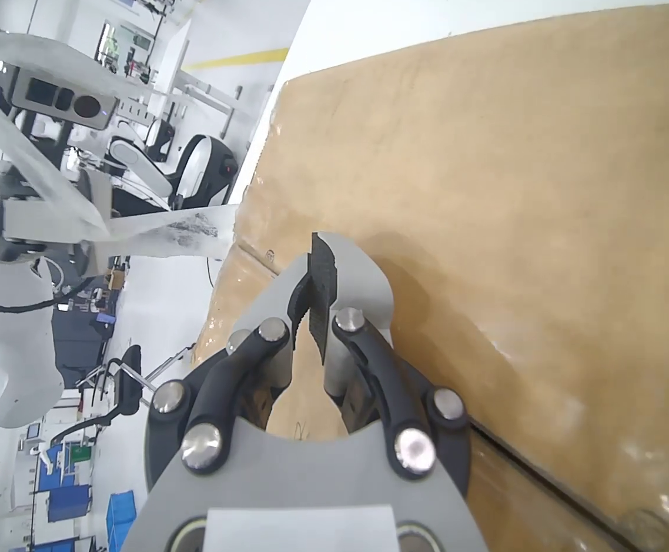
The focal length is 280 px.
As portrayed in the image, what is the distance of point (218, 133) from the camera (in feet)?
7.904

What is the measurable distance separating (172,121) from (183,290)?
2868 millimetres

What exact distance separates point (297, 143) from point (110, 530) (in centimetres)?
381.9

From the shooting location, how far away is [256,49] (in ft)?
7.100

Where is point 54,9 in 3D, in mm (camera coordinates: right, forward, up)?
(-5204, 3988, 4949)

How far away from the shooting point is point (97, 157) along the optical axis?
64.47 inches

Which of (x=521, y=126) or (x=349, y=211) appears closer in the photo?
(x=521, y=126)

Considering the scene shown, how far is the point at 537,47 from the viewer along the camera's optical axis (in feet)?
0.234

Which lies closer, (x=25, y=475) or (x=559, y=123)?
(x=559, y=123)

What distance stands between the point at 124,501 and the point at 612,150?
386.6 cm

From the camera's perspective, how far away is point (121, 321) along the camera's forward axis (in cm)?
421.0

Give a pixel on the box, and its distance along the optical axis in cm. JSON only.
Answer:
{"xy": [507, 161], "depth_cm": 7.7}

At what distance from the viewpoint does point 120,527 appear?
2327mm

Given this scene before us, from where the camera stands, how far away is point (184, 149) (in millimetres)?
1952

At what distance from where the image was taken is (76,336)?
4.248 meters

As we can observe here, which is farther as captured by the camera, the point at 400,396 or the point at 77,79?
the point at 77,79

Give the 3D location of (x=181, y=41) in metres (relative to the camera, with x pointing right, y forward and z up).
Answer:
(-0.872, 1.402, 1.336)

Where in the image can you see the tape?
[171,233]
